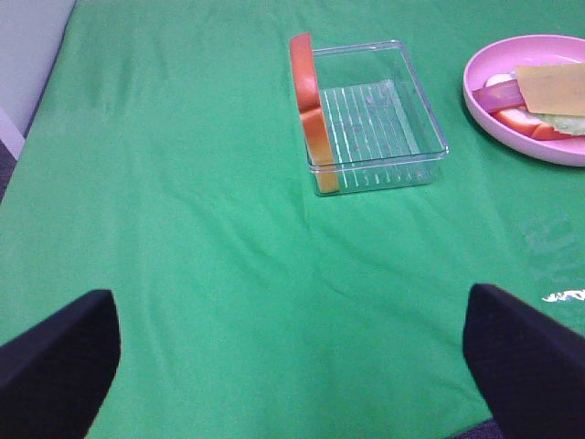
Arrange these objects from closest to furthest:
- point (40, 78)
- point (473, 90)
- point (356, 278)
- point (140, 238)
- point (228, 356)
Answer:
point (228, 356) → point (356, 278) → point (140, 238) → point (473, 90) → point (40, 78)

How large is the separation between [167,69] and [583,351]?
612 millimetres

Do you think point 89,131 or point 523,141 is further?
point 89,131

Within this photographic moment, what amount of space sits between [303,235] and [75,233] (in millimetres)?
226

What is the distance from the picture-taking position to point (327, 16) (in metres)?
0.676

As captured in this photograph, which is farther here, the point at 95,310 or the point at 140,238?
the point at 140,238

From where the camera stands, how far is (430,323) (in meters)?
0.369

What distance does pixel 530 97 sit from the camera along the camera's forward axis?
48.3cm

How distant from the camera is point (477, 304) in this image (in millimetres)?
114

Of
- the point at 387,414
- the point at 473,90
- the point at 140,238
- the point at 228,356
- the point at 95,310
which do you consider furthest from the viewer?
the point at 473,90

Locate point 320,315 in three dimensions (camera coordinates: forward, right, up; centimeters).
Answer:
(37.9, 2.5, -9.8)

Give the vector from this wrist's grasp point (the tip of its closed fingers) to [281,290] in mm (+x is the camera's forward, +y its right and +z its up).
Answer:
(275, -8, -48)

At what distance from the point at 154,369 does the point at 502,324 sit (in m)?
0.319

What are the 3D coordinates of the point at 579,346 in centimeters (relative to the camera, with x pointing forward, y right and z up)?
(8.7, 5.5, -2.8)

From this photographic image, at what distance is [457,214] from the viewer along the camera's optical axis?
0.435 meters

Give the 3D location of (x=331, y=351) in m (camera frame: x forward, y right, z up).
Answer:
(0.360, 0.032, -0.121)

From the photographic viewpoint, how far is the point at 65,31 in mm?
696

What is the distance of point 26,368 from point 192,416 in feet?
0.942

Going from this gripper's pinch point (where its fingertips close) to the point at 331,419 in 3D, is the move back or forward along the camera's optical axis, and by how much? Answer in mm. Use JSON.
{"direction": "forward", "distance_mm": 209}

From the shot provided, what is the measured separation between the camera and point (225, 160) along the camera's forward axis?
501 millimetres

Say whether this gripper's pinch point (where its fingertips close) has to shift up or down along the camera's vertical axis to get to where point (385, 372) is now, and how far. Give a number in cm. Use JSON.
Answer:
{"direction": "down", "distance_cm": 10.1}

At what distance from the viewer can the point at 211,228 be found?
1.455 ft

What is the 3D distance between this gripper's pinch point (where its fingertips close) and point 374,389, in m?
0.253

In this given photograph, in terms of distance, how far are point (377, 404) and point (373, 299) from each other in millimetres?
83

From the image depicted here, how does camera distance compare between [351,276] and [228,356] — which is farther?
[351,276]

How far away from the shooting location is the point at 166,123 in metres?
0.548

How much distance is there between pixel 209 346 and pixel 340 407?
11.3 centimetres
